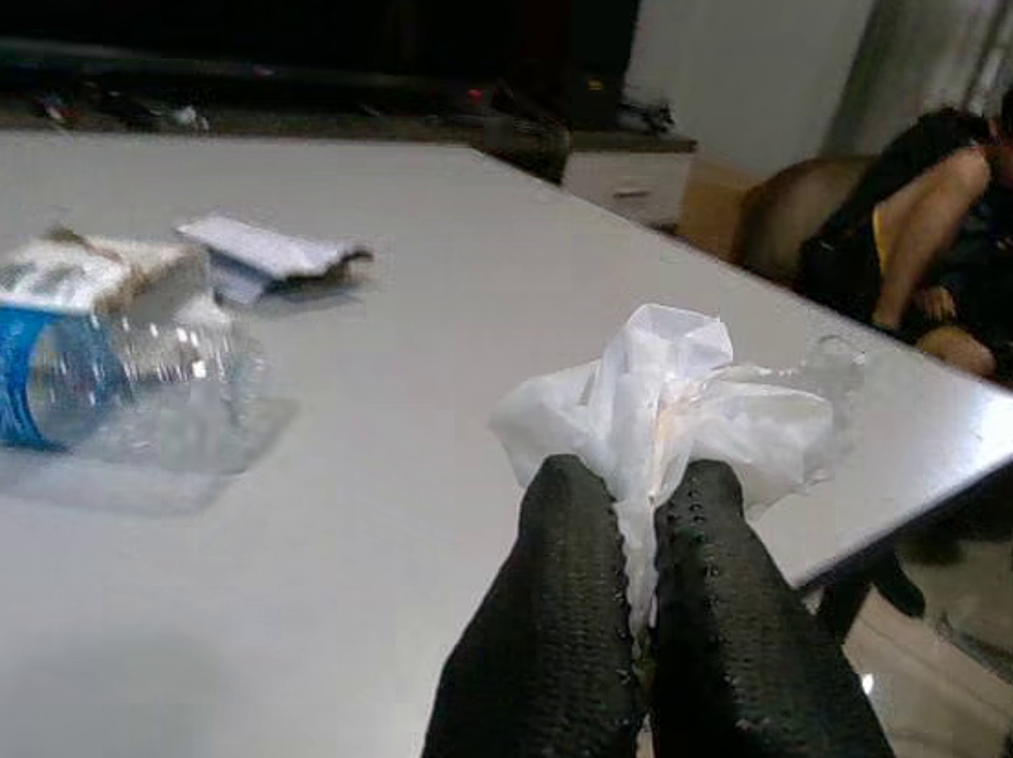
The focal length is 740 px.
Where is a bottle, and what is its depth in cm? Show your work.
Location: (98, 385)
Endpoints: (116, 461), (127, 318)
Apparent size = √((127 − 116)² + (461 − 318)²) = 143 px
True size ≈ 5.3 cm
Distance = focal length × true size ÷ apparent size = 740 × 5.3 ÷ 143 = 27.4 cm
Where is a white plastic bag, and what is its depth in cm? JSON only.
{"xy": [664, 403], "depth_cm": 9.7}
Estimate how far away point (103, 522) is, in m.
0.244
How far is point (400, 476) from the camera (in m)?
0.293
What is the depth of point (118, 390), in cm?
26.2
